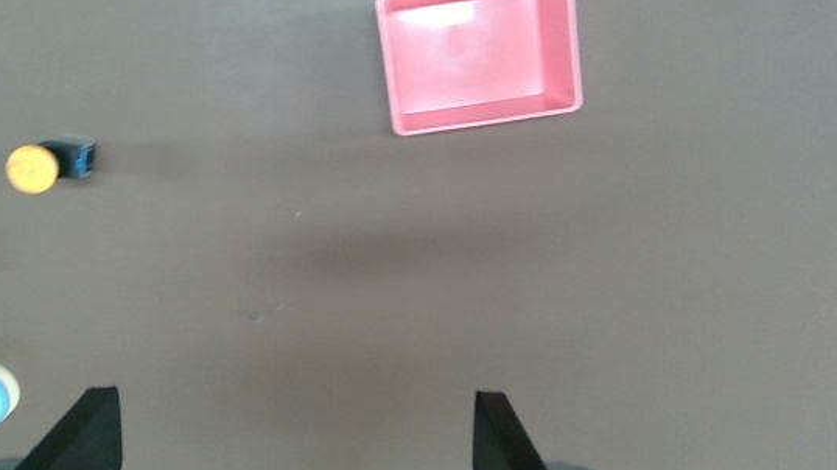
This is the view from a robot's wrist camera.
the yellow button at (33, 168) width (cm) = 4
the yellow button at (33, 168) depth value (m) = 0.48
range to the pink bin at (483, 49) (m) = 0.52
